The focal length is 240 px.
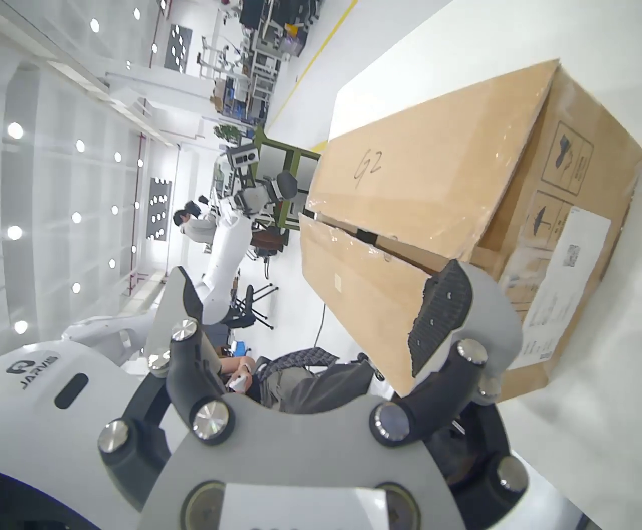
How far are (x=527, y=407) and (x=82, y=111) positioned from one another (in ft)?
22.083

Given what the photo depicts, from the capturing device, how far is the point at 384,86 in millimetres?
558

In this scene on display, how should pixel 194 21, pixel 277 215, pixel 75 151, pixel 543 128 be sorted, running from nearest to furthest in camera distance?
pixel 543 128
pixel 277 215
pixel 75 151
pixel 194 21

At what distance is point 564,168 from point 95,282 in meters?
6.886

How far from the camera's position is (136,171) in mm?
5845

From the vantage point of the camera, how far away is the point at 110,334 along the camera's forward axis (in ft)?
1.627

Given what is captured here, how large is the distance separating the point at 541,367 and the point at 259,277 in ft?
13.451

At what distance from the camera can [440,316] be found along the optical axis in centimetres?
8.2

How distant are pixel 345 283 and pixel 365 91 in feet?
1.984

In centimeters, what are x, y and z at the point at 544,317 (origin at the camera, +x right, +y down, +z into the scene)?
(18.5, 5.1, 17.9)

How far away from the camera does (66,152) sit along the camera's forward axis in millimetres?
3913

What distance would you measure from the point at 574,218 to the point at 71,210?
6.310 metres

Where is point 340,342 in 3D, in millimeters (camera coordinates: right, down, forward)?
(169, 634, 1728)

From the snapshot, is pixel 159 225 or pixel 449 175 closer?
pixel 449 175

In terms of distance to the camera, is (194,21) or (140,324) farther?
(194,21)

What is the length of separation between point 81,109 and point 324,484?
6623 mm

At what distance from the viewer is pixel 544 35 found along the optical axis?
240 millimetres

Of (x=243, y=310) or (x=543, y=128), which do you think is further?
(x=243, y=310)

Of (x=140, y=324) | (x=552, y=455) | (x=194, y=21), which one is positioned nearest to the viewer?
(x=552, y=455)

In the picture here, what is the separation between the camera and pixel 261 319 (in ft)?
11.371

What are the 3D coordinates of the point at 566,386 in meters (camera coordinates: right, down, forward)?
(0.243, 0.128, 0.207)

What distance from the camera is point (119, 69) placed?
4278 mm

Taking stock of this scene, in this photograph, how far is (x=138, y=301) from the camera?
18.250 ft
